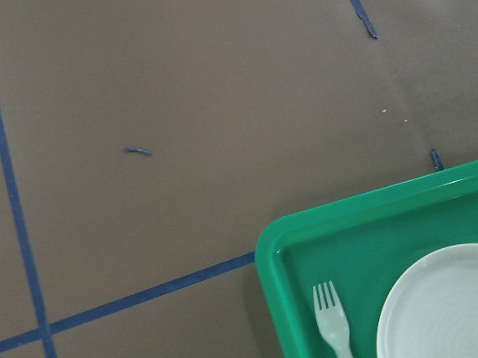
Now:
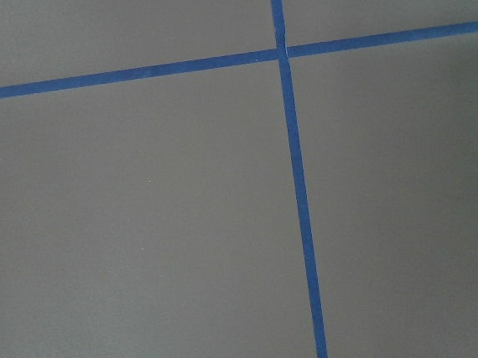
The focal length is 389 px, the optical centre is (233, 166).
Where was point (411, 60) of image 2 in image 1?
[170, 313]
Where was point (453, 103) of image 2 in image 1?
[220, 349]
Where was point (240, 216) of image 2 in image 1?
out of view
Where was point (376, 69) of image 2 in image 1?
[138, 329]
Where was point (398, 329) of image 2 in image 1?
out of view
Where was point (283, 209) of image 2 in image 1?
out of view
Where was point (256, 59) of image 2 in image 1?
[19, 342]
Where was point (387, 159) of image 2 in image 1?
out of view
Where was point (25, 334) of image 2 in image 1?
out of view
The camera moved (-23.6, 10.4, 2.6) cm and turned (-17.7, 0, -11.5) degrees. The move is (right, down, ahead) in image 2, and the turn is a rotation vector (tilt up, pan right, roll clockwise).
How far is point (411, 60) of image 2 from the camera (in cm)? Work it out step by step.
Same point in image 1: (170, 313)
Lens distortion: small
Corrected for the turn = (170, 313) rotated by (17.7, 0, 11.5) degrees = (159, 173)
Parallax in x = 159 - 411 = -252 px
Pixels from centre = 159 - 233 = -74 px
Depth = (focal length × move right - pixels from centre × move ahead) / parallax = (389 × (-23.6) - (-74) × 2.6) / (-252) = (-9180.4 - (-192.4)) / (-252) = -8988 / (-252) = 35.7 cm
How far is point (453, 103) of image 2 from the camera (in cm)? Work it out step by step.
Same point in image 1: (220, 349)
Lens distortion: small
Corrected for the turn = (220, 349) rotated by (17.7, 0, 11.5) degrees = (199, 212)
Parallax in x = 199 - 453 = -254 px
Pixels from centre = 199 - 233 = -34 px
Depth = (focal length × move right - pixels from centre × move ahead) / parallax = (389 × (-23.6) - (-34) × 2.6) / (-254) = (-9180.4 - (-88.4)) / (-254) = -9092 / (-254) = 35.8 cm
